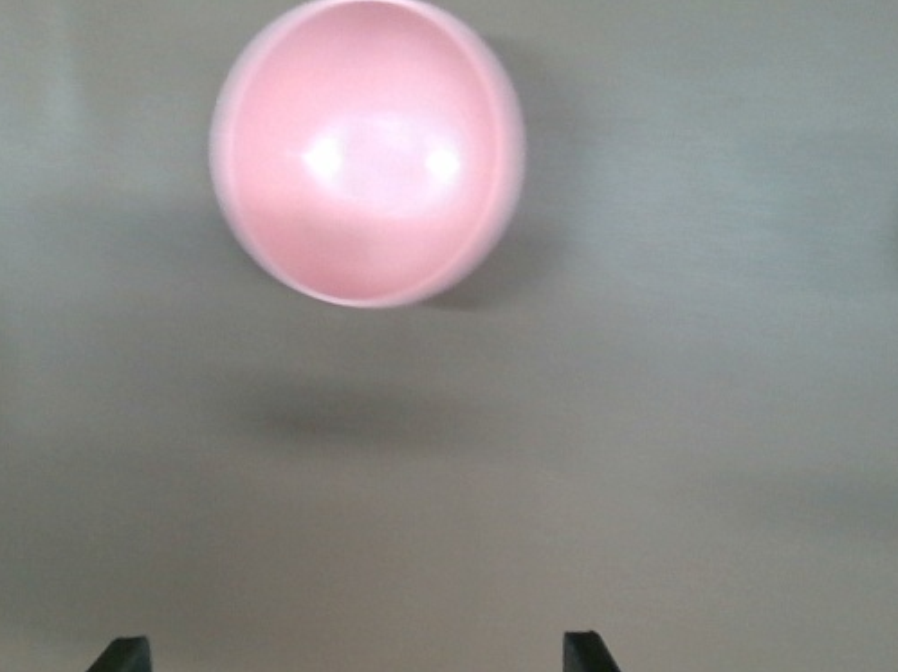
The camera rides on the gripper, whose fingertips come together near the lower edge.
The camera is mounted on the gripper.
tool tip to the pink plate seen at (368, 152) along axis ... 22 centimeters
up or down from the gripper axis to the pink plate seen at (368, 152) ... up
